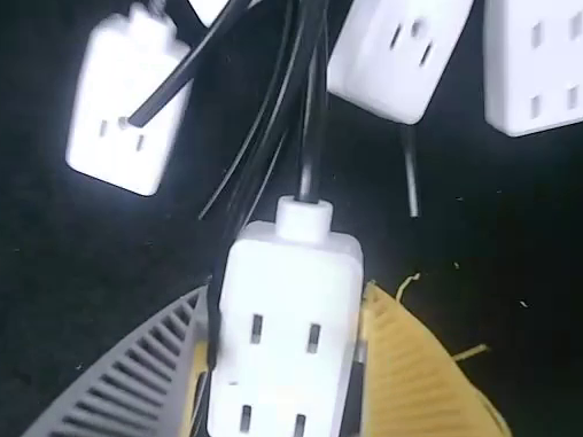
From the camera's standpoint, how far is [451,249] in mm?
212

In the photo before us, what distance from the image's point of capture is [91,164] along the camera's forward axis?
0.17m

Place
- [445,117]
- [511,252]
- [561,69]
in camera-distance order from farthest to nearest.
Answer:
[511,252] → [445,117] → [561,69]

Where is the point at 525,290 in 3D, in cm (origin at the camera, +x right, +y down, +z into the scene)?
(9.8, 3.0, 22.1)

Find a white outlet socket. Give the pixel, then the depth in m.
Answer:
[286, 336], 0.128 m

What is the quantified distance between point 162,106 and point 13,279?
10.8cm

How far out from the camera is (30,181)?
7.64 inches

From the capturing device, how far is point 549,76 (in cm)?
16.5

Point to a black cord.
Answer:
(308,135)

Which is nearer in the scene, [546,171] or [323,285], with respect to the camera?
[323,285]

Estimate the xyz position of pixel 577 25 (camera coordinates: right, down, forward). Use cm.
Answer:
(8.5, -5.7, 15.9)

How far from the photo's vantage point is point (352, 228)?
20.7 centimetres

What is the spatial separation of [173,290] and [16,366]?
0.08 meters

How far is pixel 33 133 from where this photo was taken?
0.612 feet

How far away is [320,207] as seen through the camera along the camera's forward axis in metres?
0.13

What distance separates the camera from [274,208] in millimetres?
202

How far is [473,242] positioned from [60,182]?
0.16 m

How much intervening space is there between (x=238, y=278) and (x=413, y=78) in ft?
0.27
